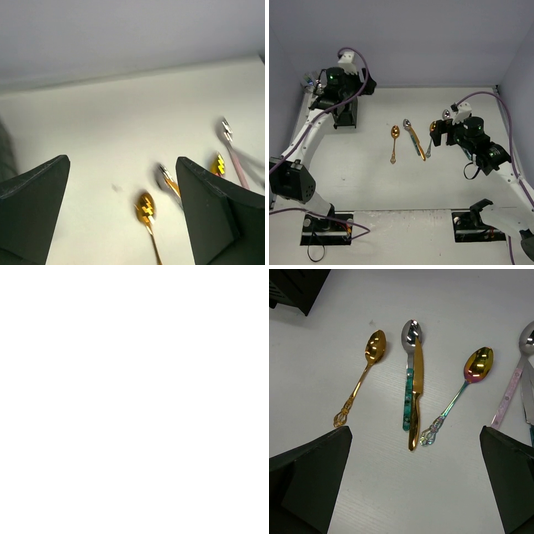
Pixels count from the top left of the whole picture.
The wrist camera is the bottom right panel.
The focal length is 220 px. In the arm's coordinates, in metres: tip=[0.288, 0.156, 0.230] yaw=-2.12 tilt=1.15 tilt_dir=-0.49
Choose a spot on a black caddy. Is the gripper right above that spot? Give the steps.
Black caddy: at (284, 285)
Going straight down, the gripper lands at: (437, 451)
Gap right in the picture ≈ -0.282 m
Gap up in the picture ≈ 0.317 m
Picture right, in the arm's axes = (cos(yaw), sin(yaw)) = (cos(-2.12), sin(-2.12)) = (-0.522, -0.853)
Picture up, in the arm's axes = (-sin(yaw), cos(yaw)) = (0.853, -0.522)
Move = gap right × picture right + gap up × picture up = -0.282 × (-0.522, -0.853) + 0.317 × (0.853, -0.522) = (0.418, 0.075) m
New position = tip + move = (0.288, 0.156) + (0.418, 0.075) = (0.706, 0.231) m
Distance to move = √(0.418² + 0.075²) = 0.425 m
Lined up (within 0.02 m)? 0.425 ≥ 0.02, so no
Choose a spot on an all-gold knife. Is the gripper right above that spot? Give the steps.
All-gold knife: at (416, 393)
Going straight down, the gripper lands at: (437, 451)
Gap right in the picture ≈ -0.034 m
Gap up in the picture ≈ 0.103 m
Picture right, in the arm's axes = (cos(yaw), sin(yaw)) = (cos(-2.12), sin(-2.12)) = (-0.522, -0.853)
Picture up, in the arm's axes = (-sin(yaw), cos(yaw)) = (0.853, -0.522)
Move = gap right × picture right + gap up × picture up = -0.034 × (-0.522, -0.853) + 0.103 × (0.853, -0.522) = (0.106, -0.025) m
New position = tip + move = (0.288, 0.156) + (0.106, -0.025) = (0.394, 0.131) m
Distance to move = √(0.106² + (-0.025)²) = 0.109 m
Lined up (within 0.02 m)? 0.109 ≥ 0.02, so no
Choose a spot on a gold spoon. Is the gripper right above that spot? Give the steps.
Gold spoon: at (362, 374)
Going straight down, the gripper lands at: (437, 451)
Gap right in the picture ≈ -0.143 m
Gap up in the picture ≈ 0.151 m
Picture right, in the arm's axes = (cos(yaw), sin(yaw)) = (cos(-2.12), sin(-2.12)) = (-0.522, -0.853)
Picture up, in the arm's axes = (-sin(yaw), cos(yaw)) = (0.853, -0.522)
Move = gap right × picture right + gap up × picture up = -0.143 × (-0.522, -0.853) + 0.151 × (0.853, -0.522) = (0.203, 0.043) m
New position = tip + move = (0.288, 0.156) + (0.203, 0.043) = (0.491, 0.199) m
Distance to move = √(0.203² + 0.043²) = 0.208 m
Lined up (within 0.02 m)? 0.208 ≥ 0.02, so no
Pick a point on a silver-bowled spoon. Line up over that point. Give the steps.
Silver-bowled spoon: at (409, 374)
Going straight down, the gripper lands at: (437, 451)
Gap right in the picture ≈ -0.046 m
Gap up in the picture ≈ 0.140 m
Picture right, in the arm's axes = (cos(yaw), sin(yaw)) = (cos(-2.12), sin(-2.12)) = (-0.522, -0.853)
Picture up, in the arm's axes = (-sin(yaw), cos(yaw)) = (0.853, -0.522)
Move = gap right × picture right + gap up × picture up = -0.046 × (-0.522, -0.853) + 0.140 × (0.853, -0.522) = (0.143, -0.034) m
New position = tip + move = (0.288, 0.156) + (0.143, -0.034) = (0.431, 0.122) m
Distance to move = √(0.143² + (-0.034)²) = 0.147 m
Lined up to begin with (within 0.02 m)? 0.147 ≥ 0.02, so no
